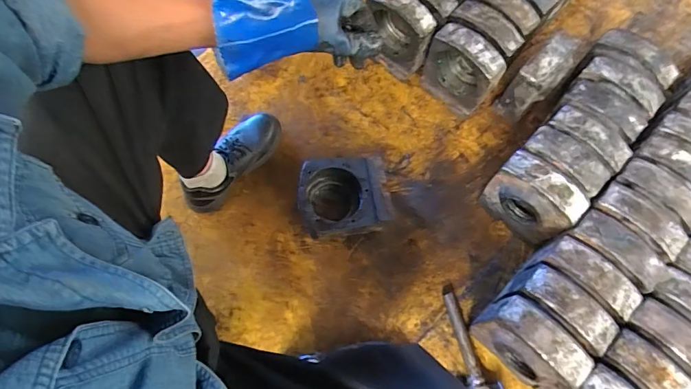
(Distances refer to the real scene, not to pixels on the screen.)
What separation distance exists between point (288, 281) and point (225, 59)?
1.799 feet

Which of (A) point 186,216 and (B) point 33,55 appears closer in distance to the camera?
(B) point 33,55

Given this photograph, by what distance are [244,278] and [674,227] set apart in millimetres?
840

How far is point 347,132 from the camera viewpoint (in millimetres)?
1009

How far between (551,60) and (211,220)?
807 mm

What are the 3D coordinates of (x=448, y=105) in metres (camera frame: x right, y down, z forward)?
(0.253, -0.219, 1.018)

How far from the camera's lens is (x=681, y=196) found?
775 mm

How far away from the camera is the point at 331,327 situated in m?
0.868

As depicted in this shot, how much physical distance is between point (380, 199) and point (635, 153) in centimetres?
51.4

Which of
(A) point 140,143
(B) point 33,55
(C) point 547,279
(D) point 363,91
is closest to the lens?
(B) point 33,55

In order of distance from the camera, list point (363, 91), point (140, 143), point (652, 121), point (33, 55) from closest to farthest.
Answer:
point (33, 55), point (140, 143), point (652, 121), point (363, 91)

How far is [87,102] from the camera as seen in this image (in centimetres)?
48.1

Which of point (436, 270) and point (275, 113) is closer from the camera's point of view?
point (436, 270)

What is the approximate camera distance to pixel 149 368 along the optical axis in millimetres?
353

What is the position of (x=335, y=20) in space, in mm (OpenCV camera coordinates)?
(-12, -208, 495)

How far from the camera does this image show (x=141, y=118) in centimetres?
53.7

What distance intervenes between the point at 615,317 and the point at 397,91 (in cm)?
66.6

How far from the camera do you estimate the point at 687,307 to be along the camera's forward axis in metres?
0.710

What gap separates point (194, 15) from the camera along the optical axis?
43.5 cm

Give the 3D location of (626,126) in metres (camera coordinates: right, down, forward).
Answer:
(0.560, -0.135, 0.824)

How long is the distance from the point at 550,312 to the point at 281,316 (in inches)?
20.14

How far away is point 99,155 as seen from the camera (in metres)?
0.502

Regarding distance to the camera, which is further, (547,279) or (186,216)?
(186,216)
